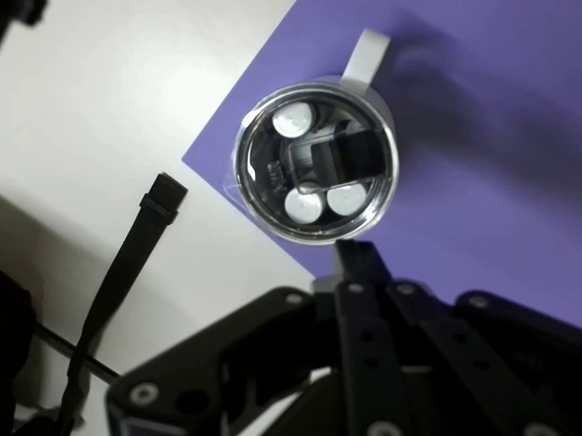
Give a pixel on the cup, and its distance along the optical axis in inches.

column 277, row 169, 9.4 inches

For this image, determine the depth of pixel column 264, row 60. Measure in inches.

12.3 inches

